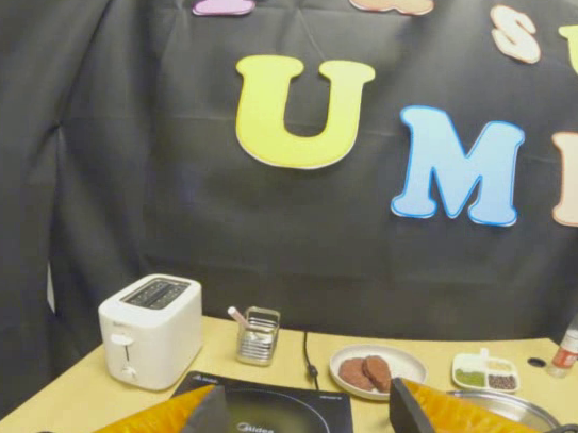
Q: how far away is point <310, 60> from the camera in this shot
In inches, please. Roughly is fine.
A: I'd say 33 in.
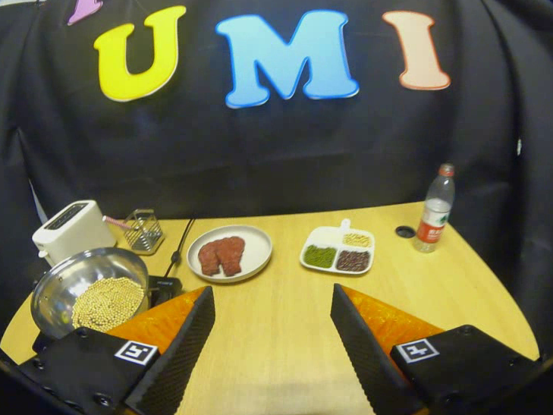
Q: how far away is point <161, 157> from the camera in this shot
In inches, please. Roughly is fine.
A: I'd say 26 in.
